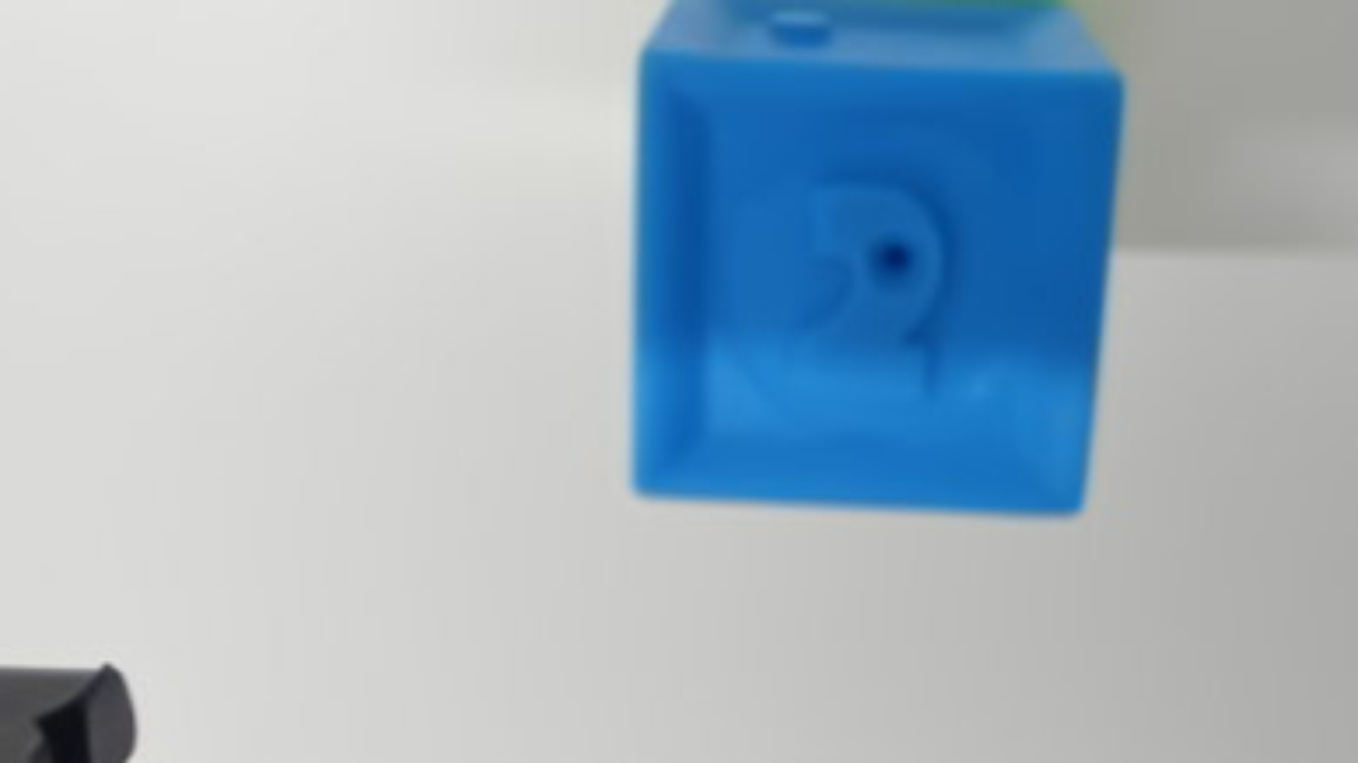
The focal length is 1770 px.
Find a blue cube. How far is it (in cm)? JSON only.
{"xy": [876, 173], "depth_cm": 19.9}
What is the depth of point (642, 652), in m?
0.333
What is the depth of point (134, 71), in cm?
30.1
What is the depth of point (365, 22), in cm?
29.8
